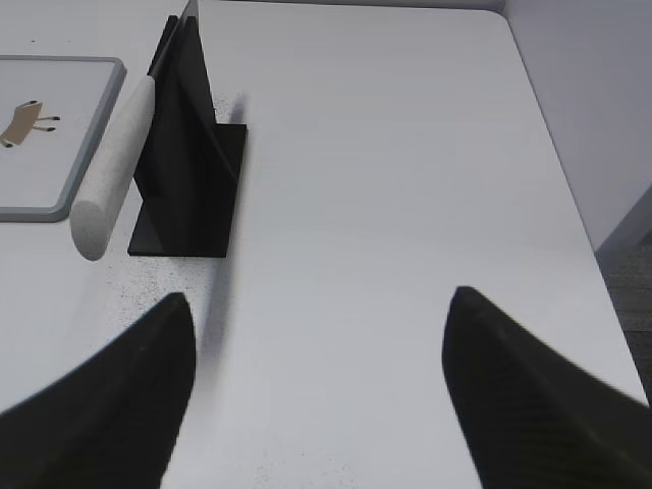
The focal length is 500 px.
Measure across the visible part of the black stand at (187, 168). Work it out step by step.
True size ≈ 16.7 cm
Endpoints: (175, 256), (203, 63)
Size in the image = √((203 - 175)² + (256 - 63)²) = 195 px
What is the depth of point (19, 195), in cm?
43.6
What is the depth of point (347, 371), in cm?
35.5
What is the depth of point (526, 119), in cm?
52.3
